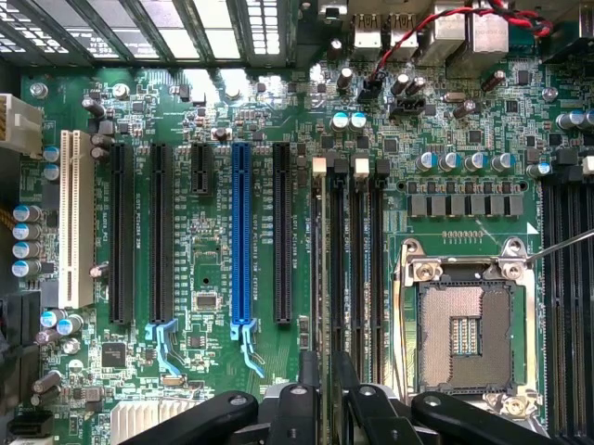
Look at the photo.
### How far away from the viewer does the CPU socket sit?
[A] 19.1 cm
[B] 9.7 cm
A

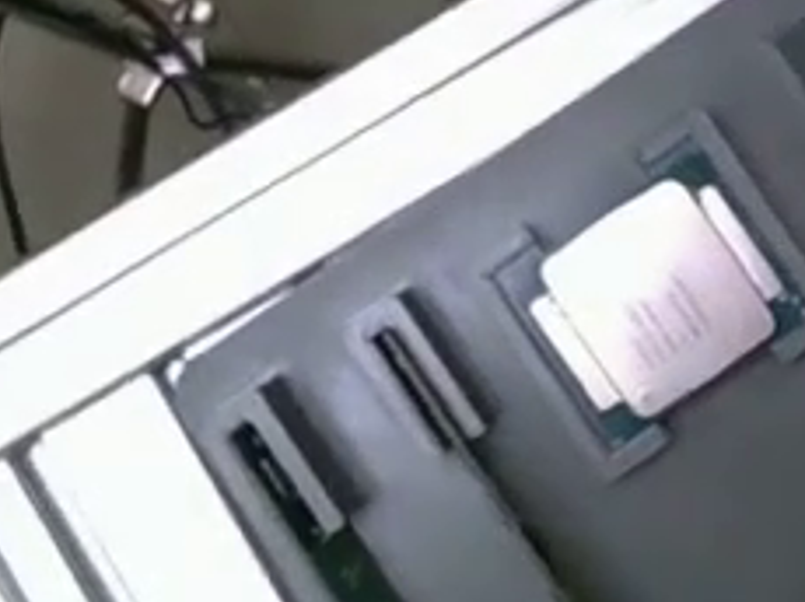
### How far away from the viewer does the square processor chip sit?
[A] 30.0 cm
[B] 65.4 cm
A

